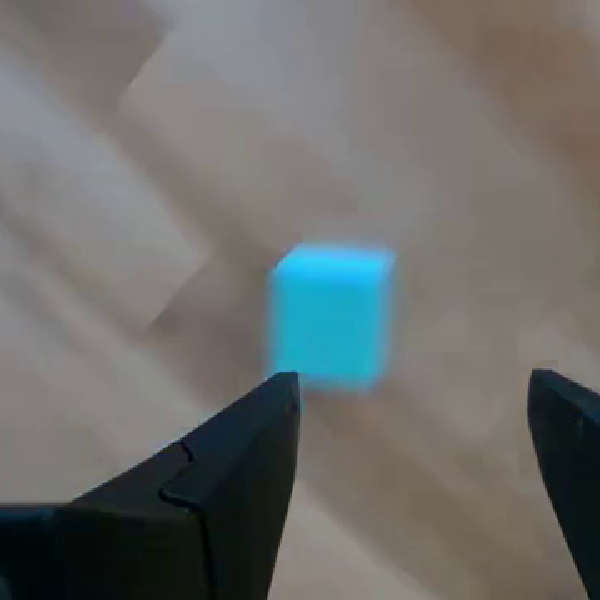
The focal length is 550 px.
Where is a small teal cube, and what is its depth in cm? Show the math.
Pixel: (330, 314)
Edges: (269, 311), (387, 321)
Size in pixels = √((387 - 269)² + (321 - 311)²) = 118 px
Physical size ≈ 3.2 cm
Distance = focal length × physical size / size in pixels = 550 × 3.2 / 118 = 14.9 cm
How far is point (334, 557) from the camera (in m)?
0.199
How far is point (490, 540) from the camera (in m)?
0.194
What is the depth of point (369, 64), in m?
0.156
